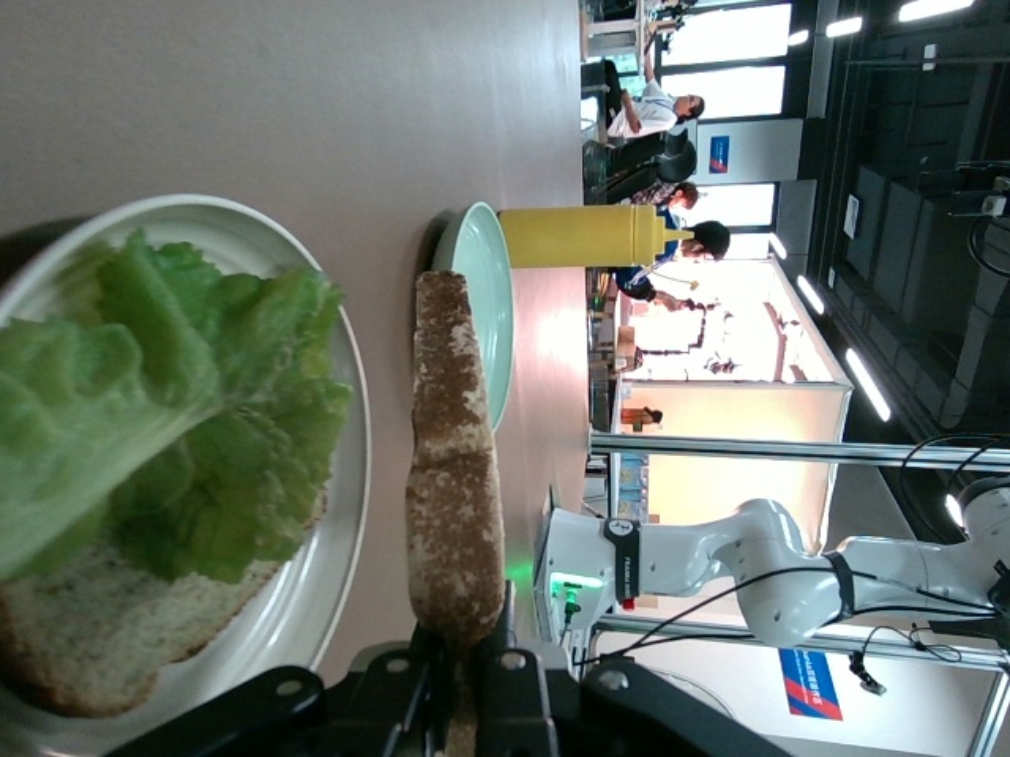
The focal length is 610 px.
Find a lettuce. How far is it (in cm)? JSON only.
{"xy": [169, 426], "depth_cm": 15.6}
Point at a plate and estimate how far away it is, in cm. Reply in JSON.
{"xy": [286, 626], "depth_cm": 26.8}
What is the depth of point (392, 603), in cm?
41.3
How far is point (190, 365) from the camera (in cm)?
16.3
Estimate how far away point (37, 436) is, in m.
0.122
